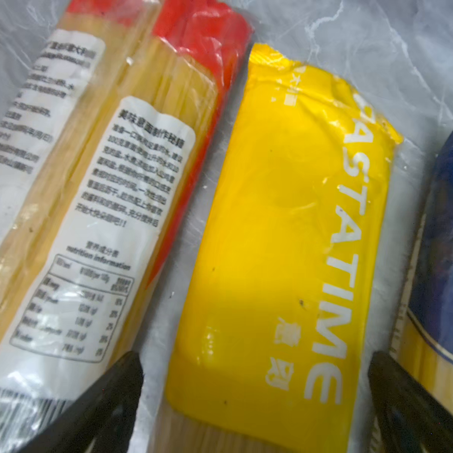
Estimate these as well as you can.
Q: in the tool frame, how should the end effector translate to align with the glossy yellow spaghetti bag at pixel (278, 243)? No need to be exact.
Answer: right by 1 cm; up by 3 cm
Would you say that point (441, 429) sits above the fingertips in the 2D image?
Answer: no
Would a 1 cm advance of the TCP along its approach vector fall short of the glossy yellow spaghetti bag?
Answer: yes
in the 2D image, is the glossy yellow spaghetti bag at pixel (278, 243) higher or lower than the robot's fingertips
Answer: higher
